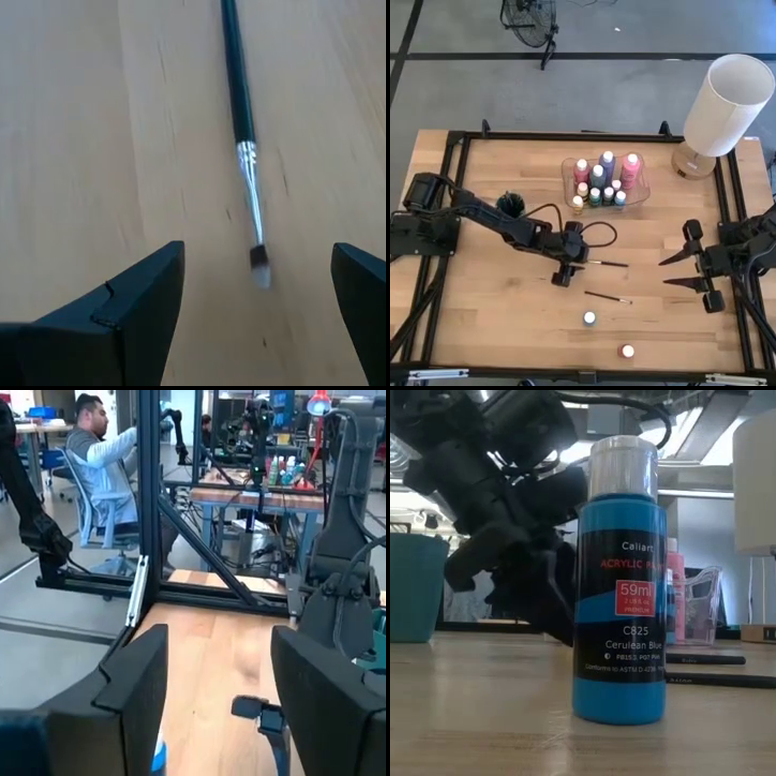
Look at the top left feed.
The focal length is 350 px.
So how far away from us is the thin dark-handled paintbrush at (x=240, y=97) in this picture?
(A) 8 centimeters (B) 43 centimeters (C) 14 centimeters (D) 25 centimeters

(C)

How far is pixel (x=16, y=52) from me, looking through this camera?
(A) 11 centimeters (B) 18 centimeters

(B)

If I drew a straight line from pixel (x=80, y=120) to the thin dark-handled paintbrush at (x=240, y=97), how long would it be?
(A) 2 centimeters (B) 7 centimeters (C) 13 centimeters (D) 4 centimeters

(B)

